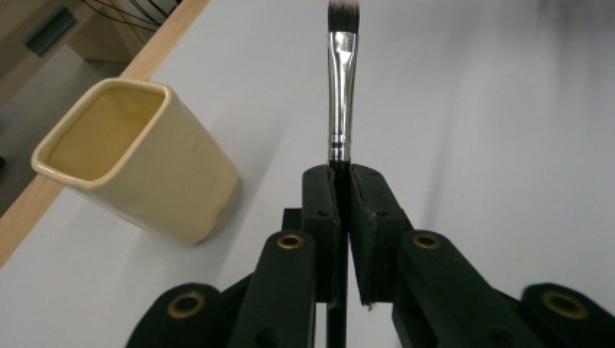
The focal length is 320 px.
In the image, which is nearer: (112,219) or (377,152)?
(377,152)

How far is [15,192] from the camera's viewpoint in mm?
1362

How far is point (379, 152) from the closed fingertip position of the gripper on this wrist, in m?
0.165

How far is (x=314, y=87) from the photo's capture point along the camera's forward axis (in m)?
0.329

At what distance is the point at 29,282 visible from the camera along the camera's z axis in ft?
0.954

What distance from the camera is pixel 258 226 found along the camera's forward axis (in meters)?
0.261

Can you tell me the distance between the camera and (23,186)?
1.365 meters

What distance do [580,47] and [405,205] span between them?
21.2 centimetres

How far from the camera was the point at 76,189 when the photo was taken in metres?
0.182

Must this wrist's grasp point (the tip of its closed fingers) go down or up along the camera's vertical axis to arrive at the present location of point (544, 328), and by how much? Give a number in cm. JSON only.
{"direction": "down", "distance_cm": 1.8}

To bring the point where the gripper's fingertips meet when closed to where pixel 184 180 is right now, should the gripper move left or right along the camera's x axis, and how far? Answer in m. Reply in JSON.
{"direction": "left", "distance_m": 0.096}

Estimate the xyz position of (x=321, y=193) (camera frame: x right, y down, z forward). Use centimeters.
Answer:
(0.4, 0.6, 8.9)

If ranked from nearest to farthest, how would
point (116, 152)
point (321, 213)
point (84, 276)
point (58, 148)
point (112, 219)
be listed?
point (321, 213) → point (58, 148) → point (116, 152) → point (84, 276) → point (112, 219)

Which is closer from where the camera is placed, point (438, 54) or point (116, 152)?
point (116, 152)

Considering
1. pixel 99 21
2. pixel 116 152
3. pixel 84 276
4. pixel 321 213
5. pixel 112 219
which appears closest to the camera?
pixel 321 213

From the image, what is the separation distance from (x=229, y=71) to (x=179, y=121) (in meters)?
0.194

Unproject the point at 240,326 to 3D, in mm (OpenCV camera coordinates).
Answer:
(-11, 24, 49)

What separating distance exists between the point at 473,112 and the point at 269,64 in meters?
0.225

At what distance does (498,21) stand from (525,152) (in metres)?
0.159

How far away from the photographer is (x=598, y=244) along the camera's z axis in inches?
7.63

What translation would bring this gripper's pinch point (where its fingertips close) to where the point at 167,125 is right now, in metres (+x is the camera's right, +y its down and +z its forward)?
(-0.098, -0.038, 0.084)

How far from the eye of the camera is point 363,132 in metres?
0.283

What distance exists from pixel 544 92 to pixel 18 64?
1.537 meters

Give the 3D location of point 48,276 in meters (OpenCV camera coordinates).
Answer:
(-0.240, 0.095, 0.289)

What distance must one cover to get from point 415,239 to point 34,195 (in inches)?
18.78

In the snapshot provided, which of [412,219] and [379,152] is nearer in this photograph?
[412,219]

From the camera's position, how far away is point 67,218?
0.320m
